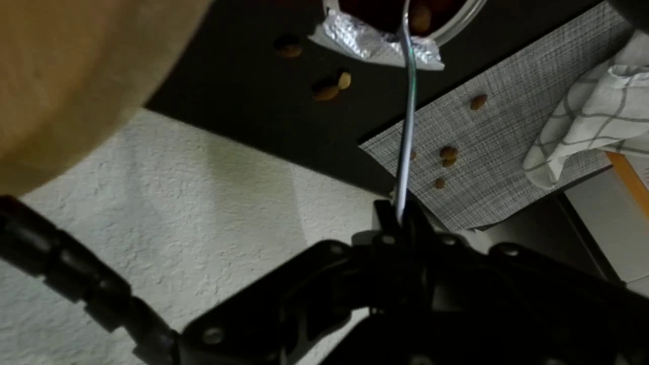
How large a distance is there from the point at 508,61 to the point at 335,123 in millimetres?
155

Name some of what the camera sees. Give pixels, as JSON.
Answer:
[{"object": "peeled foil lid", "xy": [372, 44]}, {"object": "silver spoon", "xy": [409, 109]}]

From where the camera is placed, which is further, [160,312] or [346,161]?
[346,161]

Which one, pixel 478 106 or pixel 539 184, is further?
pixel 539 184

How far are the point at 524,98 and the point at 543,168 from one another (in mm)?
116

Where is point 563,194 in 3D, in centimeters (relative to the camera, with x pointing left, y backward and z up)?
(-42.8, -67.5, -2.0)

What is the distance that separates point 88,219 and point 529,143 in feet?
1.424

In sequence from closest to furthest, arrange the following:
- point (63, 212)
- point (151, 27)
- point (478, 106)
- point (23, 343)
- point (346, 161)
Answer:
point (151, 27)
point (23, 343)
point (63, 212)
point (478, 106)
point (346, 161)

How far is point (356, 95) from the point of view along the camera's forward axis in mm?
315

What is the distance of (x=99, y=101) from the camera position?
0.270 ft

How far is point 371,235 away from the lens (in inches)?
5.63

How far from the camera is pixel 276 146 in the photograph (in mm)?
350

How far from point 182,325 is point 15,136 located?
0.517 ft

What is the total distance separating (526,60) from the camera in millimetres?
316

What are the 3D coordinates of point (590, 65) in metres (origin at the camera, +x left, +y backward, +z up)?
(-0.239, -0.338, 0.107)

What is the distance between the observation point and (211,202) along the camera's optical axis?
280 millimetres

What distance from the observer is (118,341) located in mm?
190

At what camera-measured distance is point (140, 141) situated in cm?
26.5
